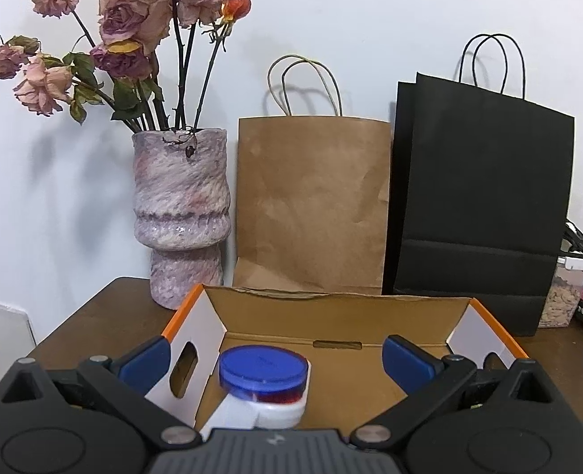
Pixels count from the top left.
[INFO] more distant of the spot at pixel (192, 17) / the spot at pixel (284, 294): The spot at pixel (284, 294).
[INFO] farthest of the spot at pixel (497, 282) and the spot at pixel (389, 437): The spot at pixel (497, 282).
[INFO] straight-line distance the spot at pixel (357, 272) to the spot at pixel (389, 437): 0.368 metres.
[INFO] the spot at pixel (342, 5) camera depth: 0.398 metres.
